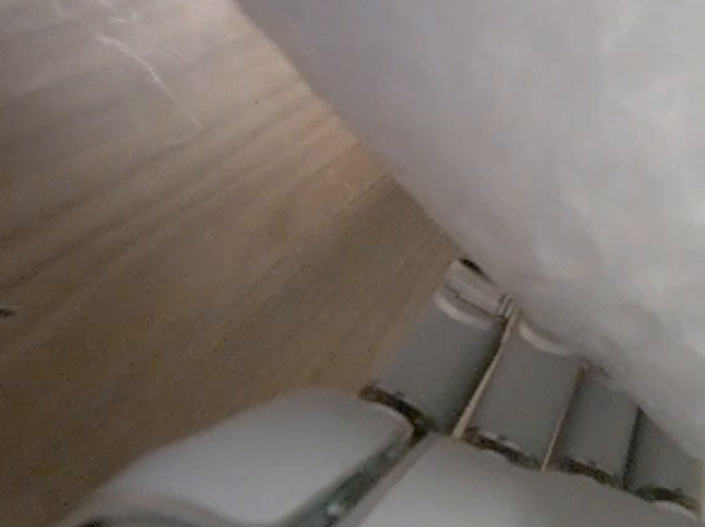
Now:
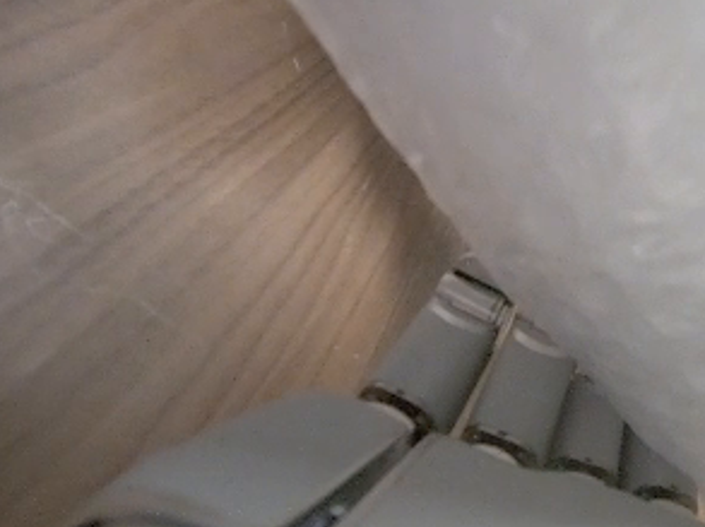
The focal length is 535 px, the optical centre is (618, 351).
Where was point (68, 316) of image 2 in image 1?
[75, 54]
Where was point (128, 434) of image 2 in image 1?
[100, 173]
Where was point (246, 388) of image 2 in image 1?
[224, 175]
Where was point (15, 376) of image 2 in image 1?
[12, 88]
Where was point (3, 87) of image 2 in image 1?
out of view
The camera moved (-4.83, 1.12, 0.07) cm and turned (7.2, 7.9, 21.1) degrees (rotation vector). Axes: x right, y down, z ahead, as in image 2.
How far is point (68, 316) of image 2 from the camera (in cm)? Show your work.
Match in image 1: (75, 54)
Lens distortion: small, but non-square pixels can throw off triangulation
Estimated depth: about 12.2 cm
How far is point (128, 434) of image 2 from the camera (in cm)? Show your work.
Match in image 1: (100, 173)
Lens distortion: small, but non-square pixels can throw off triangulation
Estimated depth: about 12.3 cm
